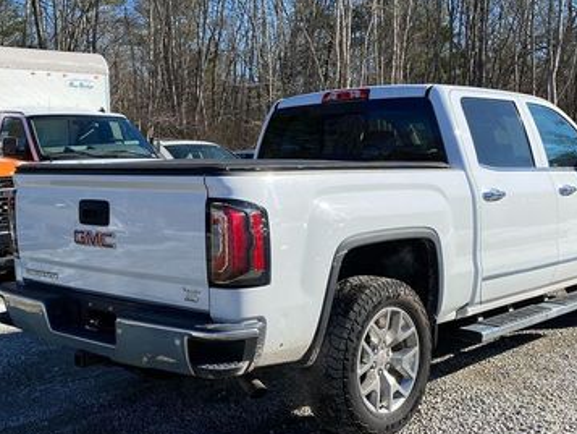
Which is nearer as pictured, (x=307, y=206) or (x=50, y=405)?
(x=307, y=206)

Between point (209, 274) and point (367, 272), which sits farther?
point (367, 272)

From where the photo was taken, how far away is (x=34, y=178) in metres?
4.38

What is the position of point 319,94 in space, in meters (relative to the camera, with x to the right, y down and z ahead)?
(0.22, -0.87, 5.51)

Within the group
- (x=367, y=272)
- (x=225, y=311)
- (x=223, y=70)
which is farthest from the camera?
(x=223, y=70)

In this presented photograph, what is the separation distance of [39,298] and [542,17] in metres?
40.1

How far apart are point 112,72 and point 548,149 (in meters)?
33.2

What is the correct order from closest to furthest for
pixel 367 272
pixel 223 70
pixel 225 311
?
1. pixel 225 311
2. pixel 367 272
3. pixel 223 70

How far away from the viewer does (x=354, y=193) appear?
3.87m

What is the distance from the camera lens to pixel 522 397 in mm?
4756

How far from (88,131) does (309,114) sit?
5642mm

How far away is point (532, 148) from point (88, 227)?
321 cm

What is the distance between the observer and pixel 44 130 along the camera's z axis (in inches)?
400

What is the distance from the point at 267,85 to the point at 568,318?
2828 cm

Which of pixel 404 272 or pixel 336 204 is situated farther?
pixel 404 272

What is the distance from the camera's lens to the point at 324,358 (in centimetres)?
379

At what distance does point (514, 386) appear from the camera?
16.3 ft

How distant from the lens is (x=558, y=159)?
580cm

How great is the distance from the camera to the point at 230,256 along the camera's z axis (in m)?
3.36

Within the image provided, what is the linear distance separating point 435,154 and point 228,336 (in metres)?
2.11

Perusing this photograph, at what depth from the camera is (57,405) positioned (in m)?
4.73

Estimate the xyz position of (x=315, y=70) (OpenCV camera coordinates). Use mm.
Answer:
(1217, -6497, 34472)

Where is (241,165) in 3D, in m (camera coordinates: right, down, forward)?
(-0.21, -0.23, 3.45)
